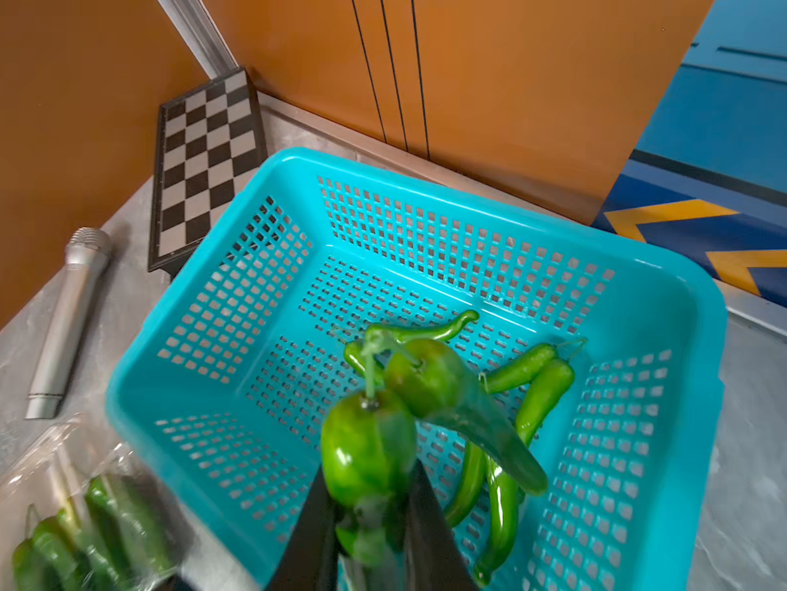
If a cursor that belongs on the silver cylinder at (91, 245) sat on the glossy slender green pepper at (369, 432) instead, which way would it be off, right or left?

Right.

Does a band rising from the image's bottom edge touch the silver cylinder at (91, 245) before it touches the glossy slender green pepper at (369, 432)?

No.

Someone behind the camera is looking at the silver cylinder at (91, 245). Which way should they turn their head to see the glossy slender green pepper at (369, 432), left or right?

Right.

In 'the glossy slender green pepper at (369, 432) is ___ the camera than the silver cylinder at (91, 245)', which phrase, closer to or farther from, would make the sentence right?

Closer to.

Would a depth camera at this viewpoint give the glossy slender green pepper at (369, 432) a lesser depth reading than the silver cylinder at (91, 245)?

Yes.

